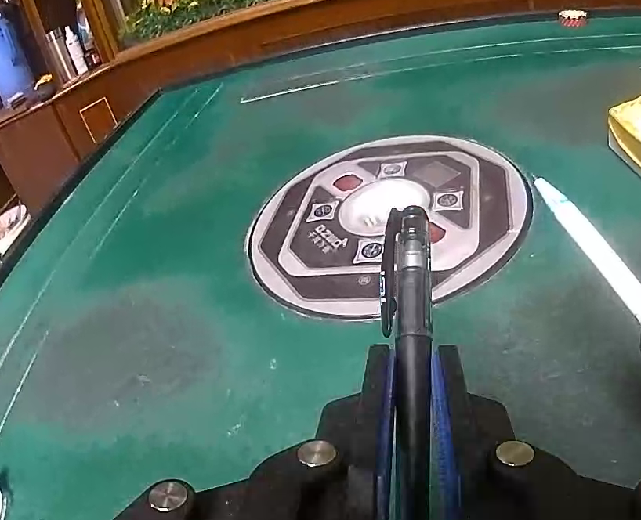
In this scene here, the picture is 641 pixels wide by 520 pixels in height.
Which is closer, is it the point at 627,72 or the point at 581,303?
the point at 581,303

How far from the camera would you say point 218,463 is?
0.214 metres

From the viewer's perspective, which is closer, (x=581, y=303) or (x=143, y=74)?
(x=581, y=303)

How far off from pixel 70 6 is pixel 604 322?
5.735 feet

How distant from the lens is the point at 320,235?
1.052 feet

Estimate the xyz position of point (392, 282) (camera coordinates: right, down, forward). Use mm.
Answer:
(21, 7, 144)

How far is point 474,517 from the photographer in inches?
2.67

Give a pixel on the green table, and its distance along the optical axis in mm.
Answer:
[164,304], 317 mm

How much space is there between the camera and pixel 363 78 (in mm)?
525

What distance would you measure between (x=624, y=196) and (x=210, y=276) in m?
0.281

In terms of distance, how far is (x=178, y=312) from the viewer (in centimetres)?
30.7

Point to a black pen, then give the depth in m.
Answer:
[412, 304], 0.130 m

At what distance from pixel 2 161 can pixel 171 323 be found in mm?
1704

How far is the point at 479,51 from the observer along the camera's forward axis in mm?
507

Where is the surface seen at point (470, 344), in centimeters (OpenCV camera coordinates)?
(7.2, 4.2, 22.3)

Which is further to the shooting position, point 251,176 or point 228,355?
point 251,176

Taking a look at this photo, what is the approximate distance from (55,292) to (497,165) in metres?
0.375

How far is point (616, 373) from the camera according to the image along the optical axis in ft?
0.597

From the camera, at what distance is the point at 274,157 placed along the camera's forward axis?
431 millimetres
